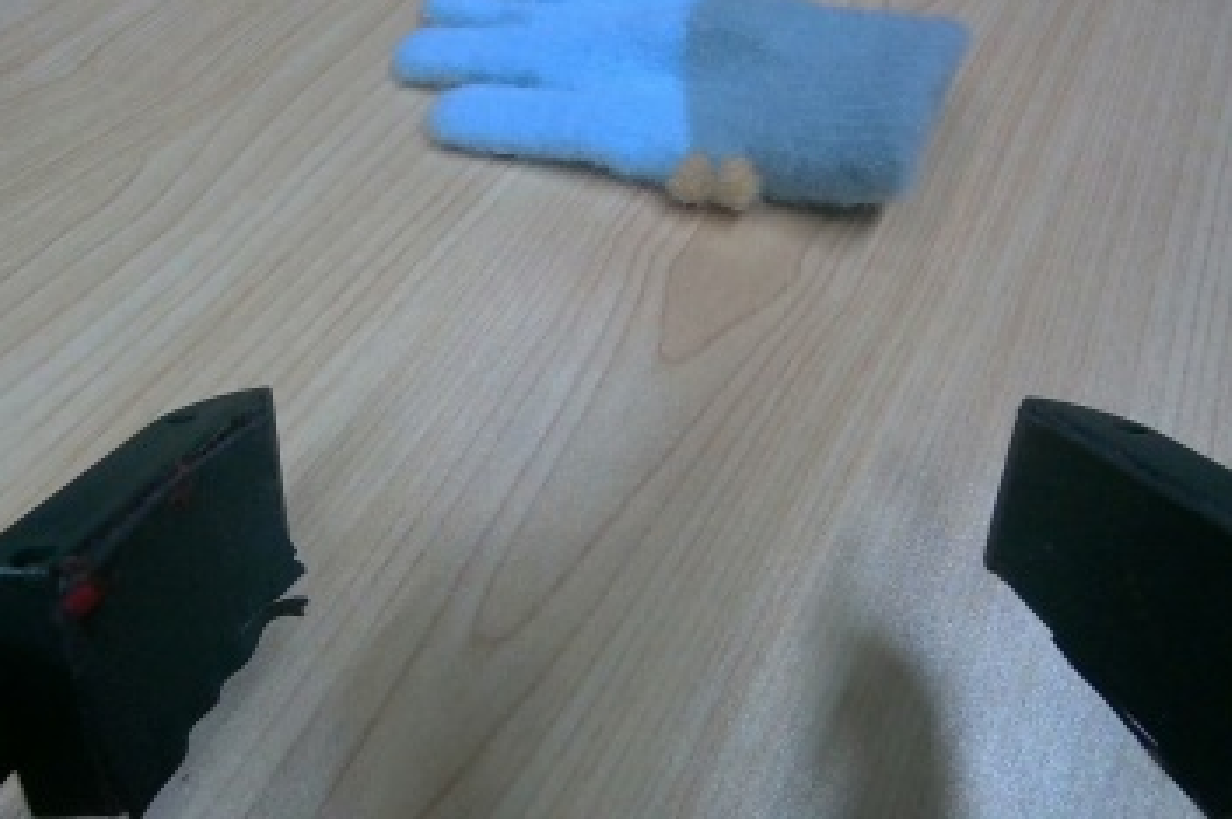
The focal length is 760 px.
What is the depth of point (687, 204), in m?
0.162
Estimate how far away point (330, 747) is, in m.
0.102
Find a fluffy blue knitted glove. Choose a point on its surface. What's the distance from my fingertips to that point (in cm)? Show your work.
Where the fingertips would meet: pixel (631, 450), depth ≈ 11.4 cm
Fluffy blue knitted glove: pixel (740, 92), depth ≈ 15.8 cm
Forward = object depth − fingertip depth = 15.8 − 11.4 = 4.4 cm
Right of the fingertips ≈ 2.7 cm
Down from the fingertips ≈ -7.2 cm
Straight-line distance = √(forward² + right² + down²) = √(4.4² + 2.7² + (-7.2)²) = 8.9 cm
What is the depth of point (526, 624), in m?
0.111
